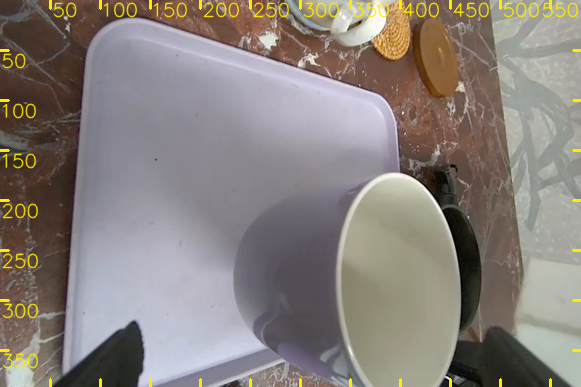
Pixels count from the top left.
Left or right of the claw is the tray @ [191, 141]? Left
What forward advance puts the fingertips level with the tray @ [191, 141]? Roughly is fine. Approximately 0.17 meters
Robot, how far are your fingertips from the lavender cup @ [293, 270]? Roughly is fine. Approximately 0.05 meters
